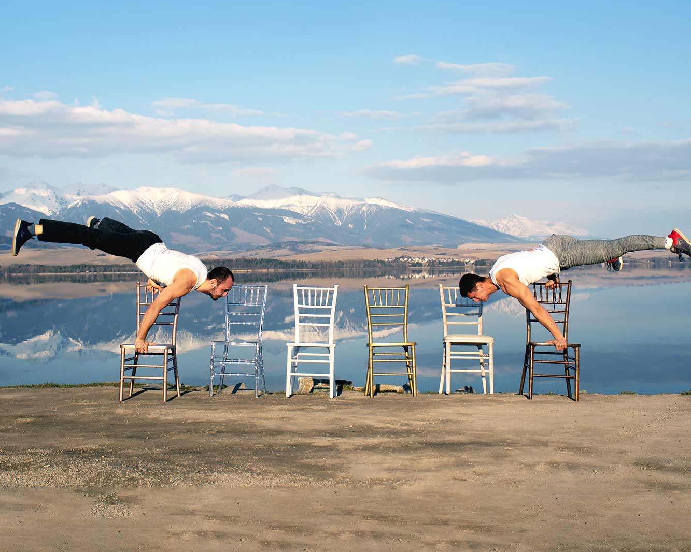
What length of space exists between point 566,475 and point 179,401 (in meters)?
4.82

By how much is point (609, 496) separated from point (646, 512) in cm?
30

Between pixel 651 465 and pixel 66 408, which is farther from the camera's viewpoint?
pixel 66 408

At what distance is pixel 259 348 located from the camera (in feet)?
31.3

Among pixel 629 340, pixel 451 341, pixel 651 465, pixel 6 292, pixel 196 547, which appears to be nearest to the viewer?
pixel 196 547

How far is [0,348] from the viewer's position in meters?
26.6

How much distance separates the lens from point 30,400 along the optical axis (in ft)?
27.1

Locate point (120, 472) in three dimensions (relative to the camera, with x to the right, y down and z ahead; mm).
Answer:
(-1621, 1418, 5082)

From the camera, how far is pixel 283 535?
3.96 m

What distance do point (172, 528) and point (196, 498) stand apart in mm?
485

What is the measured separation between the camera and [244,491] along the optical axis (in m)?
4.66

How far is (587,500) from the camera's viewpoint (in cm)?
444

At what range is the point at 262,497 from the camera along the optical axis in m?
4.54

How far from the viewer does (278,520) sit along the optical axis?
13.7ft

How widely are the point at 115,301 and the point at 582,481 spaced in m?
48.0

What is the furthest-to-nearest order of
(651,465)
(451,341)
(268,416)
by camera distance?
(451,341), (268,416), (651,465)

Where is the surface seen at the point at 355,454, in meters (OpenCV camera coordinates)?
(0.08, 1.41, 5.55)

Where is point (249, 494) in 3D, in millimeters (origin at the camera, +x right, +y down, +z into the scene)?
(-631, 1430, 4608)

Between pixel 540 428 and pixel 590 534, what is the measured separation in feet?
8.21

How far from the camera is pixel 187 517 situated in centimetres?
423

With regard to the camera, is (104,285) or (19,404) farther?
(104,285)

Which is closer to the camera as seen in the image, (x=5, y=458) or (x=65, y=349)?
(x=5, y=458)

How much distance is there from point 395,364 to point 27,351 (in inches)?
545
